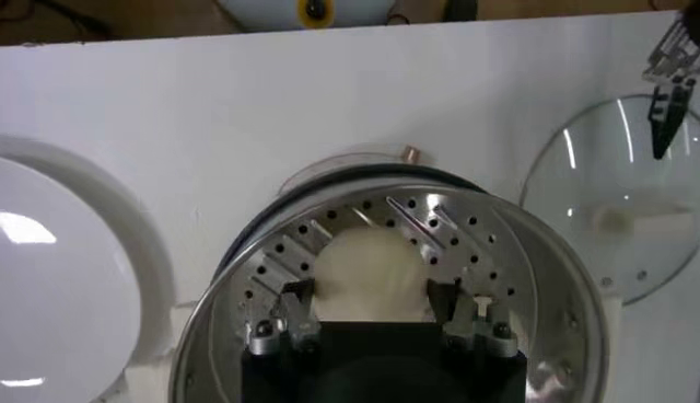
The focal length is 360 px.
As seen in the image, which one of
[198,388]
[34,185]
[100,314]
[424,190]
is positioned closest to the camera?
[424,190]

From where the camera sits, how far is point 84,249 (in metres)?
0.388

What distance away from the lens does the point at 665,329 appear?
53.1cm

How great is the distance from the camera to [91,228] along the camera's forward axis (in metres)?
0.375

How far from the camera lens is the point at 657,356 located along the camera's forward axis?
54.2 centimetres

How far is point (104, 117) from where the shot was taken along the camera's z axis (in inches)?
14.65

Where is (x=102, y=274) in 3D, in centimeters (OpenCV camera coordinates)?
(-28.0, 7.9, 39.5)

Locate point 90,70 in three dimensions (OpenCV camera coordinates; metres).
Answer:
(-0.268, -0.135, 0.361)

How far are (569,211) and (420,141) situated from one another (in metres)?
0.221

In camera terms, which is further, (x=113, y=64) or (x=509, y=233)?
(x=113, y=64)

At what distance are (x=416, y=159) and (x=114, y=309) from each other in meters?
0.385

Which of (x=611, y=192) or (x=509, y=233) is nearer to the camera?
(x=509, y=233)

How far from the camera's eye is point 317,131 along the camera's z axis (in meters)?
0.404

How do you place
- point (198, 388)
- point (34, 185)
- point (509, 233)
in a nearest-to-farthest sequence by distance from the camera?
point (198, 388) < point (509, 233) < point (34, 185)

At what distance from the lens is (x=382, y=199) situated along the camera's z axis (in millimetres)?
276

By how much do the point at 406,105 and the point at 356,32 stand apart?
3.79 inches

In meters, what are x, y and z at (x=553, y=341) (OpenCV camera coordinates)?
(0.167, 0.115, 0.298)

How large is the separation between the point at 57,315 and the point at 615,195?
699mm

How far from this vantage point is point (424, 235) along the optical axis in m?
0.290

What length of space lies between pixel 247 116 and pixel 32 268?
29.1 centimetres

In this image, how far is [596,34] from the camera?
42.0 cm

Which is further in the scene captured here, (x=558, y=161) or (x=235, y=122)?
(x=558, y=161)

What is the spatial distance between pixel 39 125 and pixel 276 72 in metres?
0.248
